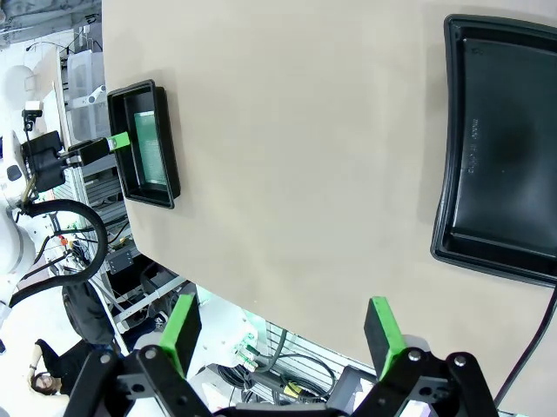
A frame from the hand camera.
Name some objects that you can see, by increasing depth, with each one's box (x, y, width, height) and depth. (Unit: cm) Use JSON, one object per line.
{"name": "clear plastic bin", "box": [67, 50, 43, 92], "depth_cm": 131.7}
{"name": "black backpack", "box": [62, 282, 52, 63], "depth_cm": 140.8}

